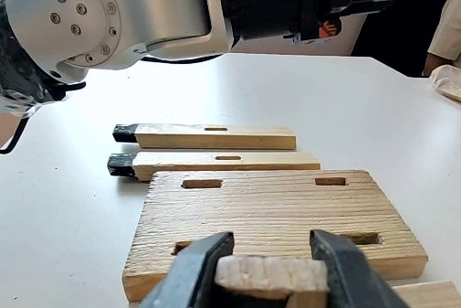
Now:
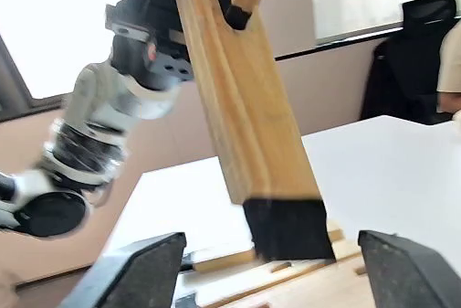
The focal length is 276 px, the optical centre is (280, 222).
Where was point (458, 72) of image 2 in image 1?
[451, 36]
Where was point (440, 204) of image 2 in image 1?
[392, 139]
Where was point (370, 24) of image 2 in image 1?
out of view
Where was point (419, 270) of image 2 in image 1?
on the gripper
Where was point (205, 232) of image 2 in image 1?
[156, 114]
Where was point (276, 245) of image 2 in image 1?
moved
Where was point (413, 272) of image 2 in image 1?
on the gripper
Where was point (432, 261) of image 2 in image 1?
on the gripper
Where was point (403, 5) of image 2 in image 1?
out of view
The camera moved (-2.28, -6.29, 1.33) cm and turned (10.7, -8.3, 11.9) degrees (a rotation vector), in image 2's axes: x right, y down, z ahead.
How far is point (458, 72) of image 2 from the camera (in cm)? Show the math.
In image 1: (451, 36)
Lens distortion: small
With the camera's turn undone = (451, 36) rotated by (-10.7, 8.3, -11.9) degrees = (450, 57)
Disparity in y = 57 - 72 = -15 px
Pixels from centre = 57 - 222 = -165 px
Depth = (focal length * move down - pixels from centre * move ahead) / disparity = (276 * (-6.29) - (-165) * 1.33) / (-15) = (-1736.04 - (-219.45)) / (-15) = -1516.59 / (-15) = 101.1 cm
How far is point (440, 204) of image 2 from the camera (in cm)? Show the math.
In image 1: (392, 139)
Lens distortion: small
With the camera's turn undone = (392, 139) rotated by (-10.7, 8.3, -11.9) degrees = (420, 163)
Disparity in y = 163 - 204 = -41 px
Pixels from centre = 163 - 222 = -59 px
Depth = (focal length * move down - pixels from centre * move ahead) / disparity = (276 * (-6.29) - (-59) * 1.33) / (-41) = (-1736.04 - (-78.47)) / (-41) = -1657.57 / (-41) = 40.4 cm
